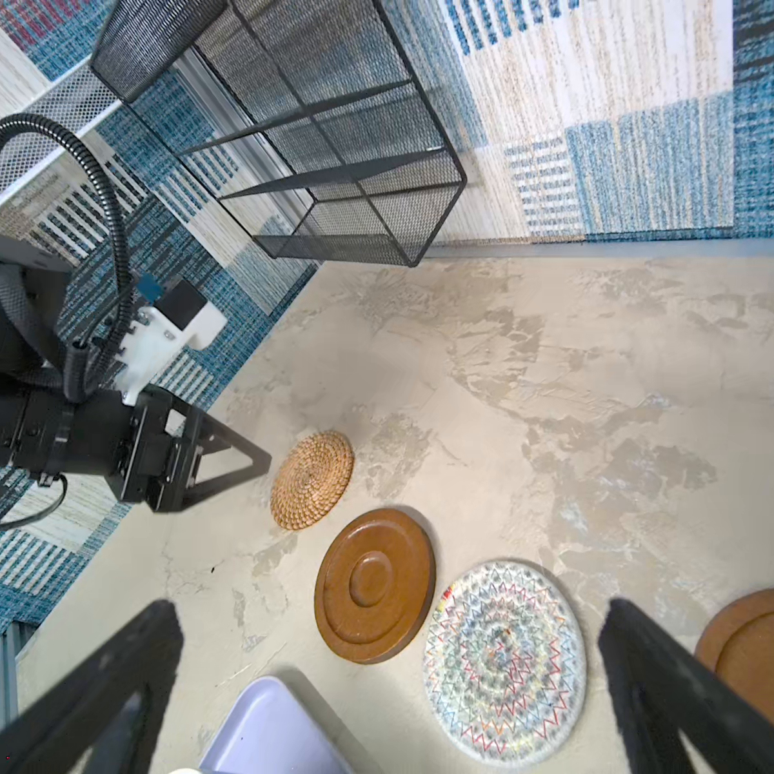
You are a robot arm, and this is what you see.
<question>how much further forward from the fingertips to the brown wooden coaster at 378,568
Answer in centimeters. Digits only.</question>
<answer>19</answer>
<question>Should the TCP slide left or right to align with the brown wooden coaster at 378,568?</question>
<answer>left</answer>
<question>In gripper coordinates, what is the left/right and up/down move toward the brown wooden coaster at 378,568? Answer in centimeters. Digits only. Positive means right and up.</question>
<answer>(-1, -20)</answer>
